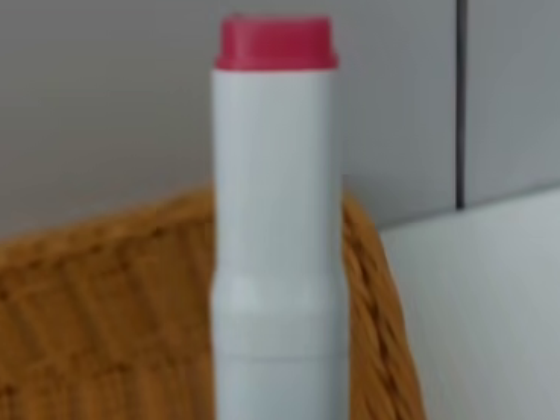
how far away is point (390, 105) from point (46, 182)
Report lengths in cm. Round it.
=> 14
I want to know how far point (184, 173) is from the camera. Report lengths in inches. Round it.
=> 14
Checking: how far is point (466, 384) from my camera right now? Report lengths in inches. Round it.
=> 14
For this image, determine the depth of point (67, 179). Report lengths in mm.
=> 357
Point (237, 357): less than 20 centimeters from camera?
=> yes
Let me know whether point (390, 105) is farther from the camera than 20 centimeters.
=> yes
